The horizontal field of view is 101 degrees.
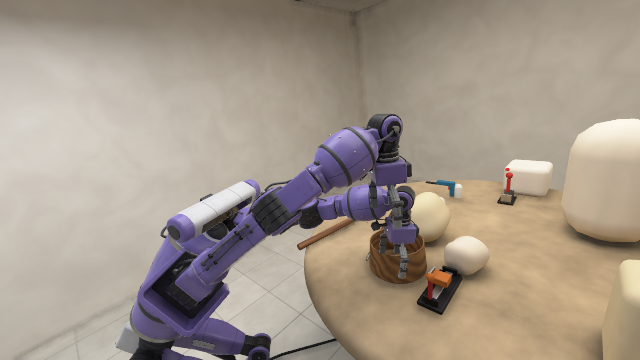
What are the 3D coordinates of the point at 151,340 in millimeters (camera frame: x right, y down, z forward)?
(-579, 552, 908)

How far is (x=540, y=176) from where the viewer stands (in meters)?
1.531

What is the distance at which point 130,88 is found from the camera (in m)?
2.188

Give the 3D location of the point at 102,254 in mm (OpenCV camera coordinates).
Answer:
(-1800, 617, 2187)

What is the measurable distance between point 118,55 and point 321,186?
2429 mm

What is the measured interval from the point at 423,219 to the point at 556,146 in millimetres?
2845

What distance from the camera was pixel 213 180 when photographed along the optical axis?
9.162 ft

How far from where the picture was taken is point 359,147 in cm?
58.5

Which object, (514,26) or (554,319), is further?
(514,26)

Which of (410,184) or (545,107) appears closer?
(410,184)

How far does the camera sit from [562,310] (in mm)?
842

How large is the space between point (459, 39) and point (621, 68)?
1528mm

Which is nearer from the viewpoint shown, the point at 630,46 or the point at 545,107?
the point at 630,46

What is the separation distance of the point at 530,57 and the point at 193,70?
354.0cm

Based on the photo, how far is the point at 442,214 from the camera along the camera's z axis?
122.9 centimetres

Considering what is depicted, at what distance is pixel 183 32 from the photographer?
7.943 ft

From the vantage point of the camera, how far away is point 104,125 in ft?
6.879

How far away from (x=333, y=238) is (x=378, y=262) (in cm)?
40.9

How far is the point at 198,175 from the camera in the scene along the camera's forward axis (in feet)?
8.772

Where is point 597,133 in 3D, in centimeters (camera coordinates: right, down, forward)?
(108.6, -18.2, 103.3)

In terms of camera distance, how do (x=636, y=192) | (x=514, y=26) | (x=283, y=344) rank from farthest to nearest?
(x=514, y=26) > (x=283, y=344) > (x=636, y=192)

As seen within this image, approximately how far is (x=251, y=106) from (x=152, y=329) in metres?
2.516

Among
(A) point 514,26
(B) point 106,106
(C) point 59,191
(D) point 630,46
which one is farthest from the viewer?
(A) point 514,26
